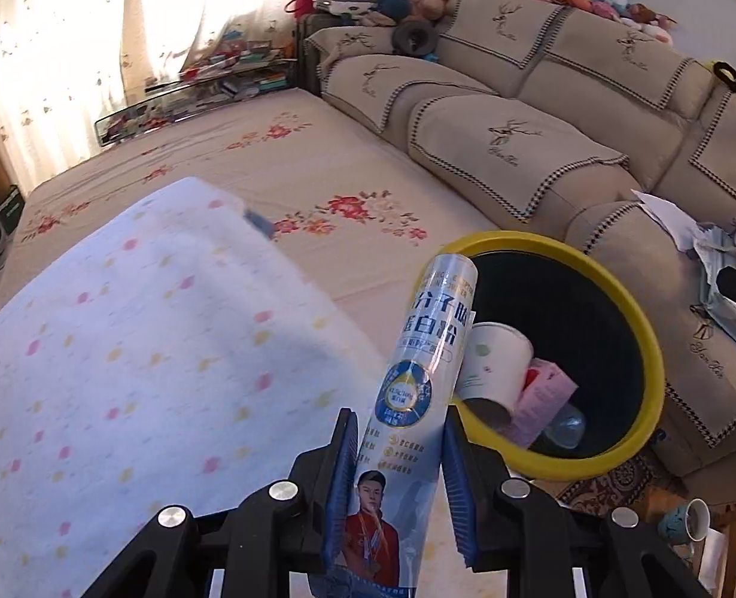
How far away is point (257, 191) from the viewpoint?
47.39 inches

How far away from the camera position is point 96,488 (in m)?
0.119

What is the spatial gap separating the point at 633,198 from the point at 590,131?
0.401m

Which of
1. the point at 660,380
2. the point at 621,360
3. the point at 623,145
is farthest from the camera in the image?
the point at 623,145

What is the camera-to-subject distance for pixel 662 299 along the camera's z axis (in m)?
0.634

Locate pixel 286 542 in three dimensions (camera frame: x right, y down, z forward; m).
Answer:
(-0.017, 0.048, 0.060)

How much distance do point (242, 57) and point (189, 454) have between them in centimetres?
242.6

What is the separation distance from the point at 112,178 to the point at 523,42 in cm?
196.3

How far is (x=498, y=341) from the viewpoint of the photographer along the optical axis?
30.6 centimetres

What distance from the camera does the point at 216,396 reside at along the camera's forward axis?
15.7 centimetres

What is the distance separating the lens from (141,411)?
14.7cm

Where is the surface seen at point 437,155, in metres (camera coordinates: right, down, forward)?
(0.228, -0.492, 1.177)

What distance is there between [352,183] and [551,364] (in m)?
1.070

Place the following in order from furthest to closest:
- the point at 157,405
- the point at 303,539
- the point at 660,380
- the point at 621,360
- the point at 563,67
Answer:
1. the point at 563,67
2. the point at 621,360
3. the point at 660,380
4. the point at 157,405
5. the point at 303,539

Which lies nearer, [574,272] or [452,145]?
[574,272]

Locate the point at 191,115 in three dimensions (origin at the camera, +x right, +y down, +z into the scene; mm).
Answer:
(-1035, -1081, 1776)

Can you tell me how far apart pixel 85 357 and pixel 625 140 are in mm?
1531

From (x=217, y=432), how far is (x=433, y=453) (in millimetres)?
97

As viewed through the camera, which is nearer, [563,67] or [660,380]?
[660,380]

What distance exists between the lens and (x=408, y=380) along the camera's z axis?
0.363 ft

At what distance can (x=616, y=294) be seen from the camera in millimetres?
295

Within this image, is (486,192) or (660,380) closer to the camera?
(660,380)

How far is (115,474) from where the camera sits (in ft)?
0.413
